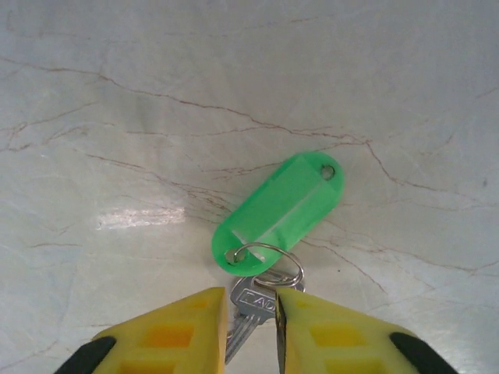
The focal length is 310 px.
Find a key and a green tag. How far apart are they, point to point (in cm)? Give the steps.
Key: at (253, 299), depth ≈ 10.8 cm
Green tag: at (299, 195), depth ≈ 9.2 cm
Gap across the image ≈ 4.0 cm
Depth gap = 10.8 − 9.2 = 1.6 cm
Distance = √(gap across the image² + depth gap²) = √(4.0² + 1.6²) = 4.3 cm
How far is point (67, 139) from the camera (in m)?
0.091
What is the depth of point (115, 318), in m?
0.118
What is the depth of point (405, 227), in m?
0.100
